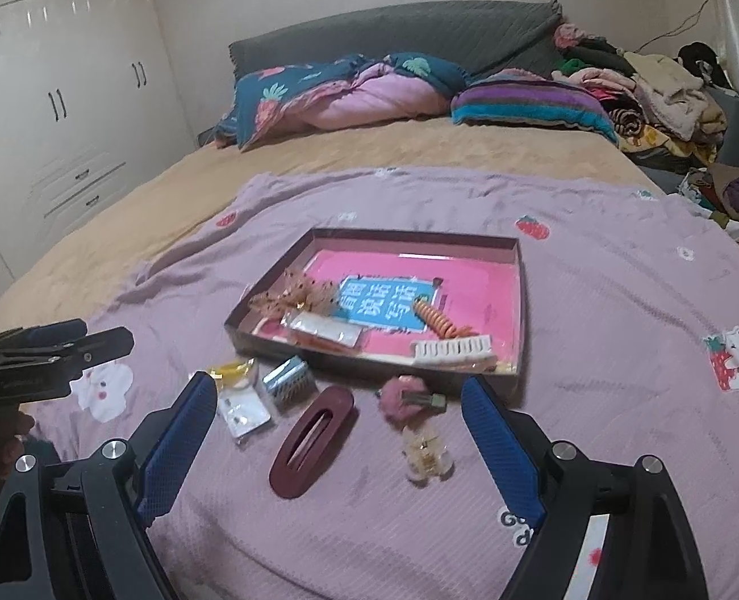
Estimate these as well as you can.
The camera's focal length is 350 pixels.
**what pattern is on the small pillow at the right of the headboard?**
colourful stripes

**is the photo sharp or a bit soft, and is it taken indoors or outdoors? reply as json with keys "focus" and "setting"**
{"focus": "a bit soft", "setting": "indoors"}

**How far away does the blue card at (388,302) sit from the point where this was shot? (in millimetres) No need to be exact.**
about 406 millimetres

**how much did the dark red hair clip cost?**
can't tell from a photo

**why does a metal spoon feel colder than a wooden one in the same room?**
metal conducts heat away from your hand faster than wood does.

